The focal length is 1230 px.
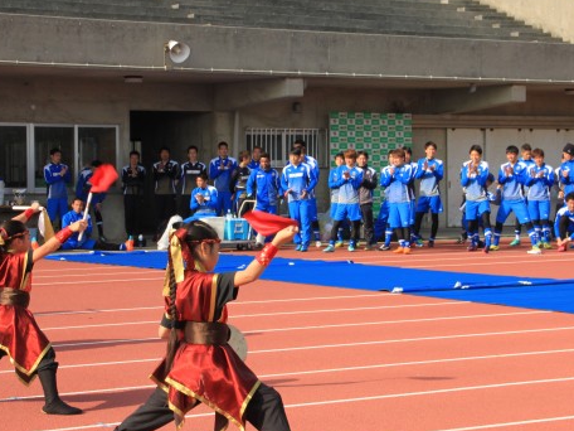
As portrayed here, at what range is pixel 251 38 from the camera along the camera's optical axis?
2354 centimetres

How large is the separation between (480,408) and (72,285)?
9737 millimetres

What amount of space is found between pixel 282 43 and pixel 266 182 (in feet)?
9.49

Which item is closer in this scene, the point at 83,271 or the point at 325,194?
the point at 83,271

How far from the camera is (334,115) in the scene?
26.8 m

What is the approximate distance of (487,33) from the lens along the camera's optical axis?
1192 inches

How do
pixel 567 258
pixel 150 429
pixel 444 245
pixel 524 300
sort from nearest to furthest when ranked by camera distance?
pixel 150 429, pixel 524 300, pixel 567 258, pixel 444 245

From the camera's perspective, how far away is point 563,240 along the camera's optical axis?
2220 cm

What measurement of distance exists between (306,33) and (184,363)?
18.1 meters

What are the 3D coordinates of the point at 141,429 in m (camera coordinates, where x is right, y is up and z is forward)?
(-0.77, -1.12, 6.53)

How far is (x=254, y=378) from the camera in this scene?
651 centimetres

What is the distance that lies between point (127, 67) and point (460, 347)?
13026 millimetres

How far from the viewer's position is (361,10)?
29872 mm

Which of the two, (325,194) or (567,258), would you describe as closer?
(567,258)

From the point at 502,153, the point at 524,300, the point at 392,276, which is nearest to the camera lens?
the point at 524,300

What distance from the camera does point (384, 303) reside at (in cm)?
1424

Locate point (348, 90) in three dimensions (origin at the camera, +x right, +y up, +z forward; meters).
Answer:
(1.36, 2.79, 27.25)

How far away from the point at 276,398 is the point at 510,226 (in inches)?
931

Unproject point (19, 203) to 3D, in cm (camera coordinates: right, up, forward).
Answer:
(-506, 23, 2347)

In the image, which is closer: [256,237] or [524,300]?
[524,300]

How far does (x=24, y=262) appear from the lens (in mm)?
8597

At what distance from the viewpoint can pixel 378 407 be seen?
835 cm

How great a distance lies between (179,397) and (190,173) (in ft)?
59.6
